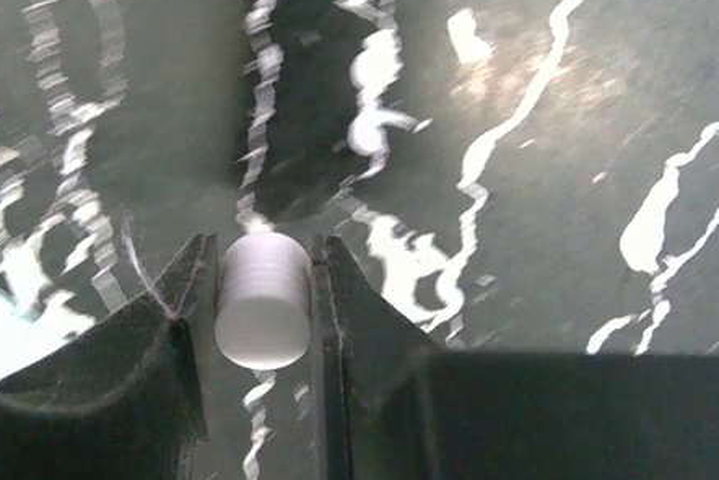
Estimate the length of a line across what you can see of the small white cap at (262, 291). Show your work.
Real span ≈ 2.7 cm
Edge pixels: (262, 233), (262, 370)
Span in the image = 370 - 233 = 137 px
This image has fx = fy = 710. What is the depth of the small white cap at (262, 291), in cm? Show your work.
Depth = focal length × real span / span in the image = 710 × 2.7 / 137 = 14.0 cm
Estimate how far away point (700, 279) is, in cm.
16.9
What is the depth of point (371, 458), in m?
0.053
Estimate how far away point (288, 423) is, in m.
0.208
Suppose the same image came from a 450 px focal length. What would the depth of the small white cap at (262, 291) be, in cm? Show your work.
Depth = focal length × real span / span in the image = 450 × 2.7 / 137 = 8.9 cm
